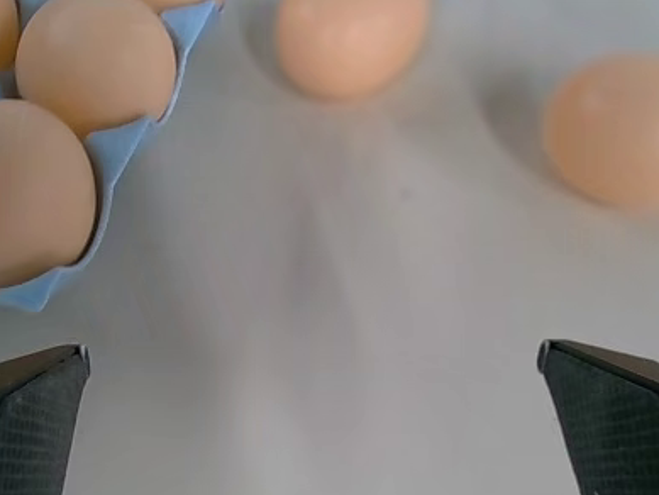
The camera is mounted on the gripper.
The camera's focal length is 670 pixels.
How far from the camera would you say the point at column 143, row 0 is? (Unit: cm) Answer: 18.9 centimeters.
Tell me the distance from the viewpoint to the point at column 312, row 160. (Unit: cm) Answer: 19.6 centimeters.
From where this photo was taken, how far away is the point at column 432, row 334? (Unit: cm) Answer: 17.1 centimeters.
